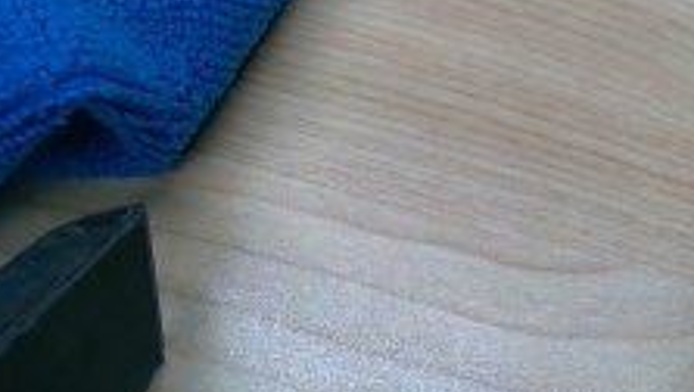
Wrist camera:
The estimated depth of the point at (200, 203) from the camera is 11.1 centimetres.
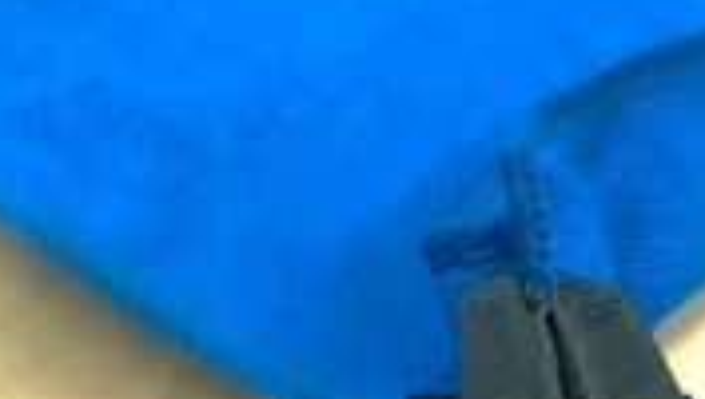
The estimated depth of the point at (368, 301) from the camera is 16.4 centimetres.
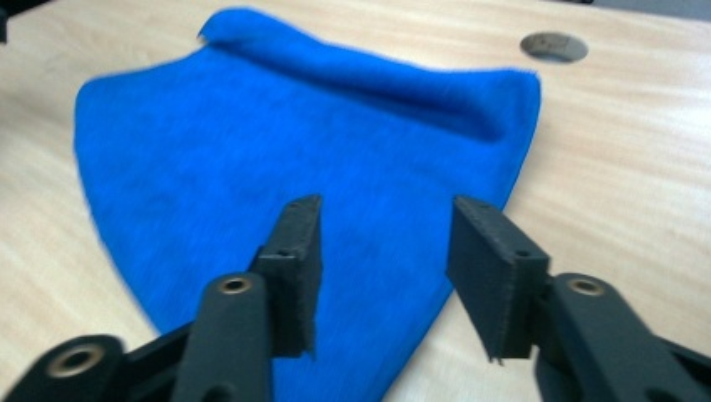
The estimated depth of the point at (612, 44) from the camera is 28.4 centimetres.
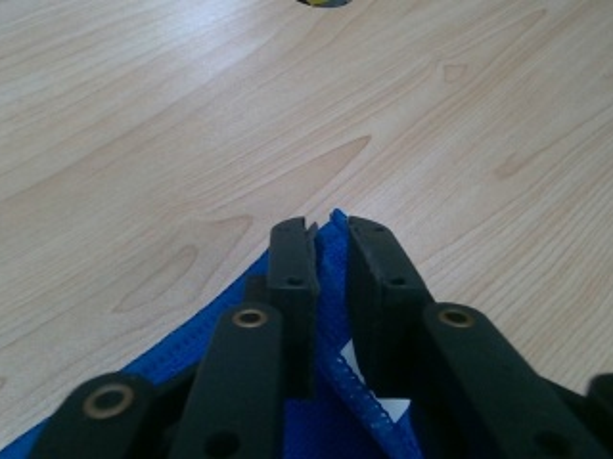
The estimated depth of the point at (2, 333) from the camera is 13.2 centimetres.
